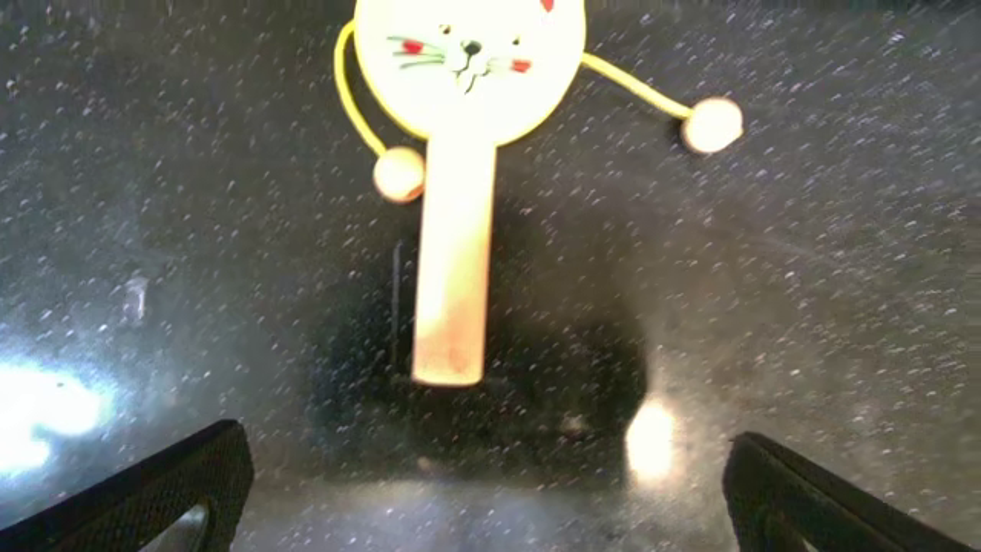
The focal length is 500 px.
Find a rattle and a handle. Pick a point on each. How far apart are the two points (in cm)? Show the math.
Rattle: at (468, 62), depth ≈ 10.8 cm
Handle: at (462, 151), depth ≈ 10.9 cm
Gap across the image ≈ 1.9 cm
Depth gap = 10.9 - 10.8 = 0.1 cm
Total distance = √(gap across the image² + depth gap²) = √(1.9² + 0.1²) = 1.9 cm
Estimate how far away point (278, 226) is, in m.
0.12
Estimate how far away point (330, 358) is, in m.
0.12
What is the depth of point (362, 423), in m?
0.12
